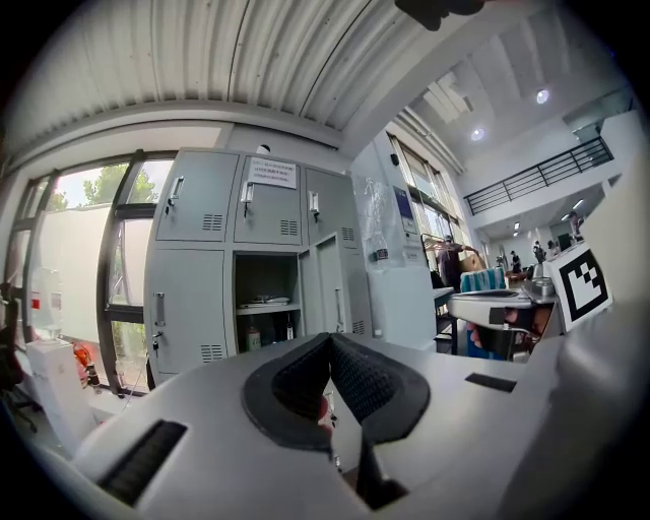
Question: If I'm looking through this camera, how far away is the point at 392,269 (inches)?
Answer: 28.7 inches

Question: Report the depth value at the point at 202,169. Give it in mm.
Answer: 462 millimetres

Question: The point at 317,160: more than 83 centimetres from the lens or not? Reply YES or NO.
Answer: YES

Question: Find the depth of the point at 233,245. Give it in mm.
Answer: 483 millimetres

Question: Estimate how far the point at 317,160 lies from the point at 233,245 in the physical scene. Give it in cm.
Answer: 128.2 centimetres

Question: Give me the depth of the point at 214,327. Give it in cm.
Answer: 40.2 centimetres

